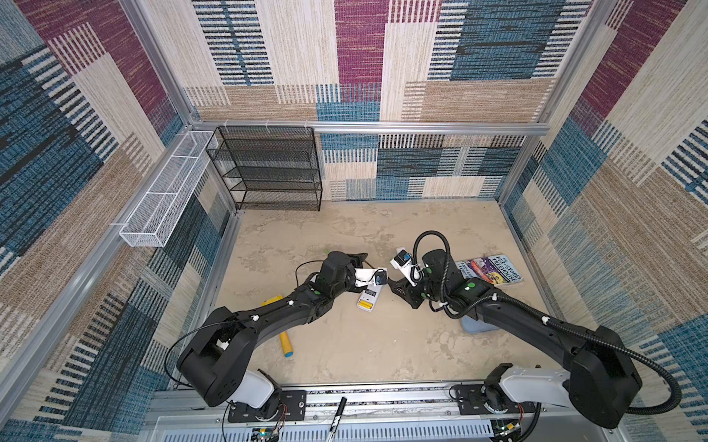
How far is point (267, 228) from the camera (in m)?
1.159
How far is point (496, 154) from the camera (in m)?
1.106
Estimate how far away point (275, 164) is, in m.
1.117
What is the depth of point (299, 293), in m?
0.634
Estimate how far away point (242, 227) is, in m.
1.163
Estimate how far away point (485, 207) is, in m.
1.215
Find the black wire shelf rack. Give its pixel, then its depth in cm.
(262, 168), 113.0 cm
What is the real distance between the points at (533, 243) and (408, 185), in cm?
53.6
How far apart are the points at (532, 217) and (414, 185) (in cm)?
47.1
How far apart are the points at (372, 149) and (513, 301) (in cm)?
74.4
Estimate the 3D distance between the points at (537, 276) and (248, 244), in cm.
110.5
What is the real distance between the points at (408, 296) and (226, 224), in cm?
88.3
